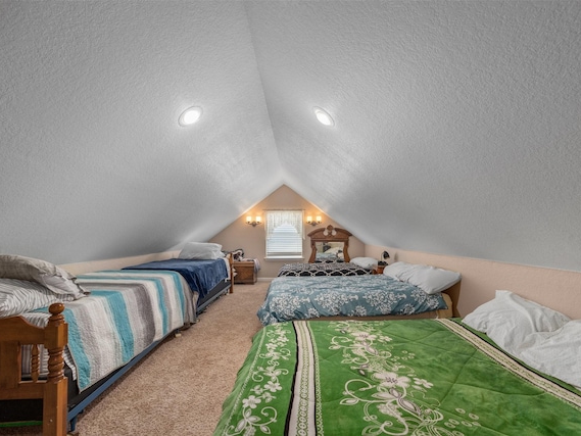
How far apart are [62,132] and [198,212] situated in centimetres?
279

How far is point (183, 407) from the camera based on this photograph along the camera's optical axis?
1.78m

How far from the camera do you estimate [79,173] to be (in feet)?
6.19

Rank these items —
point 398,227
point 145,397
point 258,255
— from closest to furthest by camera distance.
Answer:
point 145,397 → point 398,227 → point 258,255

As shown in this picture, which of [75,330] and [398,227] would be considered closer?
[75,330]

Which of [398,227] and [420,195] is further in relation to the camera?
[398,227]

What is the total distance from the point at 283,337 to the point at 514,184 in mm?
1442

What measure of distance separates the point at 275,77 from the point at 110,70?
3.70 feet

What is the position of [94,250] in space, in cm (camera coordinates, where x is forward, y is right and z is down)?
(307, -215, 36)

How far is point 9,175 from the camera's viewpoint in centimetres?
153

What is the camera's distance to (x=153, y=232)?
12.5 feet

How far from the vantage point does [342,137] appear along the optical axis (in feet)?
7.66

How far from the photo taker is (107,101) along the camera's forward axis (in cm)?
159

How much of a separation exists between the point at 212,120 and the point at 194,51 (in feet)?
2.80

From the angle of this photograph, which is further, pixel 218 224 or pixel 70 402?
pixel 218 224

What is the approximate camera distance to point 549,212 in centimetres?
143

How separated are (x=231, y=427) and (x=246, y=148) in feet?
10.1

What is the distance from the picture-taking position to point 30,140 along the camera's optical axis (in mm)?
1449

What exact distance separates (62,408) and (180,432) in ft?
3.44

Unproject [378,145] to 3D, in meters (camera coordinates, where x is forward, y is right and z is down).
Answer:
(2.07, 0.63, -0.52)

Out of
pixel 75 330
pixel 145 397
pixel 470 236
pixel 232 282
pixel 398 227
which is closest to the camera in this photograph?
pixel 75 330

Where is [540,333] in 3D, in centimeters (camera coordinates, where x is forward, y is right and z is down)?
(152, 129, 60)

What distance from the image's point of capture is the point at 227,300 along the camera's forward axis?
468cm
